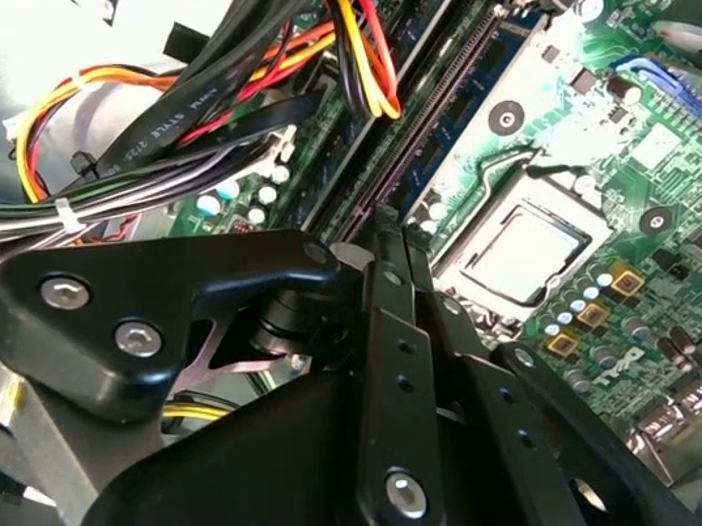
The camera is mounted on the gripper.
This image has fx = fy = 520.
[request] Estimate depth: point (21, 389). Give it in cm. Roughly is fine. Tell me briefly.
[reply] Around 7 cm.
[request] Point (313, 499) is how far from the camera? Give it in cm. Roughly is fine. Answer in a sentence.
[reply] It's about 6 cm away.
[request] Now find how far point (21, 389) is from point (391, 448). Give it in cm. Roughly is fine. Tell me briefly.
[reply] About 5 cm.
[request] Point (313, 499) and point (654, 305): distance? Give it in cm. Roughly is fine. Tell me briefly.
[reply] About 20 cm.
[request] Tell which is farther away: point (654, 305) or point (55, 365). Tell me briefly.
[reply] point (654, 305)
